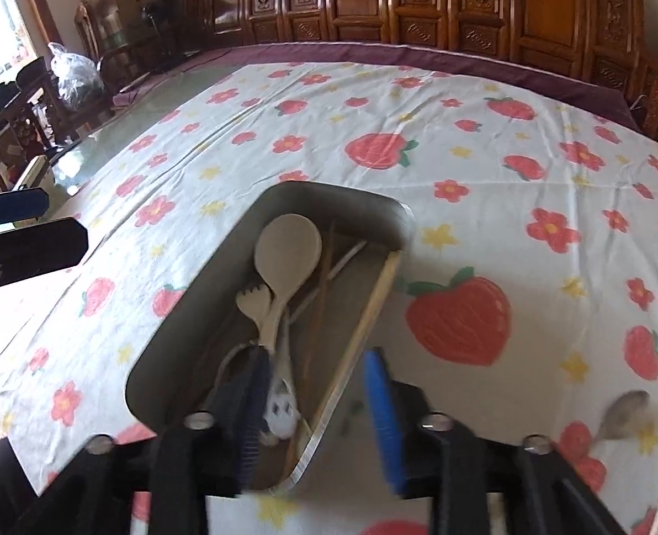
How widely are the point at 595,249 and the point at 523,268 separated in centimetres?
9.2

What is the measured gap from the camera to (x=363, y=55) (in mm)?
947

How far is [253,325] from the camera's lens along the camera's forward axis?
0.249 metres

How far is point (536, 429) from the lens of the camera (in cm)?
17.0

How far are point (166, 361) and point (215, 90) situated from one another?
1.996 ft

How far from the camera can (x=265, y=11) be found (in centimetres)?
119.7

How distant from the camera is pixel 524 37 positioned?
0.796m

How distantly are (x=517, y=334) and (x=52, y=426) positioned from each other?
39.4 centimetres

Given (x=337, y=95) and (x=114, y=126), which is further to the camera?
(x=114, y=126)

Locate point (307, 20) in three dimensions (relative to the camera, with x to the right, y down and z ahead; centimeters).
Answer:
(-8.2, -103.5, 114.7)

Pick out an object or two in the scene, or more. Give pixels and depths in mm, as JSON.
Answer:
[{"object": "tray", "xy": [187, 310], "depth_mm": 213}]

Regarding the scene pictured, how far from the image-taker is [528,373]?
195 mm

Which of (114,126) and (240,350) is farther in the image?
(114,126)

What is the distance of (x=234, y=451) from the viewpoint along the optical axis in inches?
2.71

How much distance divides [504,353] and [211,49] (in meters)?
1.886

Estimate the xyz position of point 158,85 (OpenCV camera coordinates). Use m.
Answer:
(-0.470, -0.510, 0.762)

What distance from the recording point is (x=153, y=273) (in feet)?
0.988

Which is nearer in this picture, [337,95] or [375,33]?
[337,95]
